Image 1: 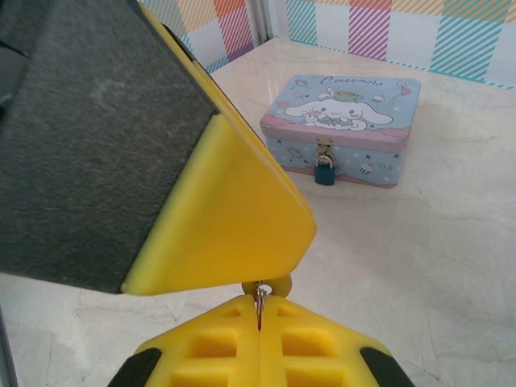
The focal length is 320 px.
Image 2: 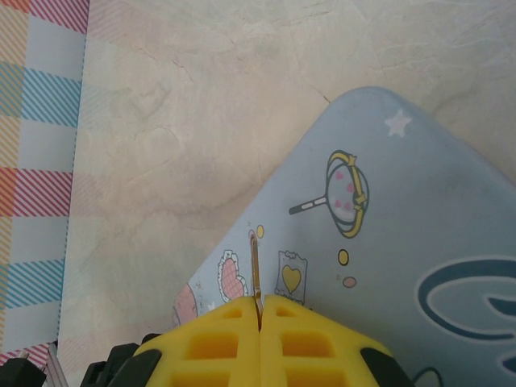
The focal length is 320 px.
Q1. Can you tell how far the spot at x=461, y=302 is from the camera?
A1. 11.0 centimeters.

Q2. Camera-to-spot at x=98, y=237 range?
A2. 44.0 centimeters.

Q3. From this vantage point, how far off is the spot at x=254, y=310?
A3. 8.1 centimeters.

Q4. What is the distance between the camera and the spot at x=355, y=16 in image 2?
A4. 16.5 centimeters.

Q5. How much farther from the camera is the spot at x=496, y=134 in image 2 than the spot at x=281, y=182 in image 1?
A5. 5.6 centimeters.

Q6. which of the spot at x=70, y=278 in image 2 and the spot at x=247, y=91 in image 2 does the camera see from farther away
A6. The spot at x=70, y=278 in image 2.

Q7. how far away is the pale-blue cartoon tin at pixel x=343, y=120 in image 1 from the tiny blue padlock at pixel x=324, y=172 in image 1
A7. 6.6 centimeters.

